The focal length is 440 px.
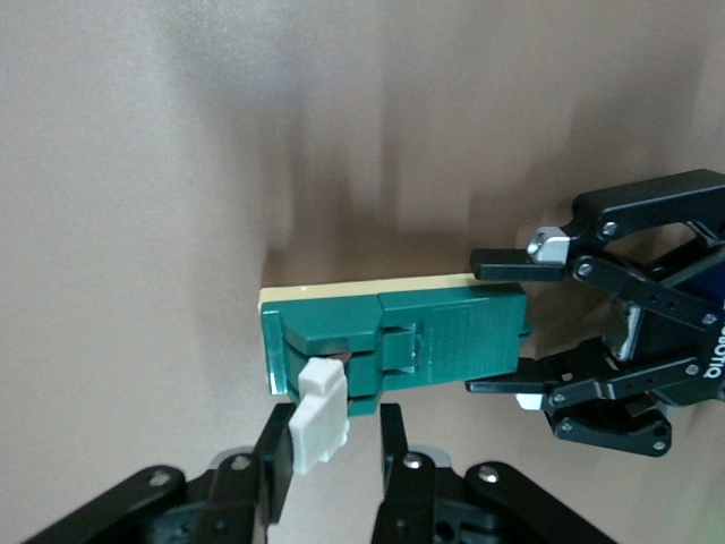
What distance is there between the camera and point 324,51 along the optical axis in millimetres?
171

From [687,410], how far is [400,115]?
277 millimetres

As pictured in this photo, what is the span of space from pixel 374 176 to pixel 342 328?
69mm

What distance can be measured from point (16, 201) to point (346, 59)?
14.3cm

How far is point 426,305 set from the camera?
0.609 feet

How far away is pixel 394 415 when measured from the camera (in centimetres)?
14.8

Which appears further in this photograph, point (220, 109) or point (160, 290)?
point (160, 290)

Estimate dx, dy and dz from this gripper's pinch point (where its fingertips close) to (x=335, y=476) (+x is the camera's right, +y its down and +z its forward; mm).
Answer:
(-7, 60, 94)

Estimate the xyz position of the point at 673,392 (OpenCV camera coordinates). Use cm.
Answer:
(14.8, 5.7, 20.8)

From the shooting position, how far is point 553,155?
20.2 centimetres

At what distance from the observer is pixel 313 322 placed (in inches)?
6.93

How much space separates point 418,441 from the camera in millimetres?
258

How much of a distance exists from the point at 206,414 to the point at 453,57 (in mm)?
206

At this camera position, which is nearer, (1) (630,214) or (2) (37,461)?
(1) (630,214)

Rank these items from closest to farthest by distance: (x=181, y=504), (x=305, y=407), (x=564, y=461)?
1. (x=181, y=504)
2. (x=305, y=407)
3. (x=564, y=461)

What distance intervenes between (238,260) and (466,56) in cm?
13.1

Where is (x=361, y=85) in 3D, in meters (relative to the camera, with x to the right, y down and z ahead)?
(-0.001, -0.077, 0.178)

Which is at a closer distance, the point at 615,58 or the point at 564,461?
the point at 615,58

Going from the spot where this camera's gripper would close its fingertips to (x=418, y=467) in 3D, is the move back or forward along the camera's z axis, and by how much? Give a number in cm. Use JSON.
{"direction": "back", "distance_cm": 4.9}

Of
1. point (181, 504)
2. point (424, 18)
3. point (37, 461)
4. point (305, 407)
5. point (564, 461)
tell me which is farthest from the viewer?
point (564, 461)

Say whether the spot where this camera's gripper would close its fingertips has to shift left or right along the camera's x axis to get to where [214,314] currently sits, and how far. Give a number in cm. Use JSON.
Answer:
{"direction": "left", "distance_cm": 6.0}

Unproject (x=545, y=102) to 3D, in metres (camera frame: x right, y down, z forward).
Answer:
(0.079, -0.075, 0.192)

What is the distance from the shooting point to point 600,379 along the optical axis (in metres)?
0.204

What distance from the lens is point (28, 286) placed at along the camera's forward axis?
18.7cm

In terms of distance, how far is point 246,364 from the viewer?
8.61 inches

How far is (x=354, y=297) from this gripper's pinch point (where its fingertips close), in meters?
0.057

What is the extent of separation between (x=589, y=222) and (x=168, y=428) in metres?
0.225
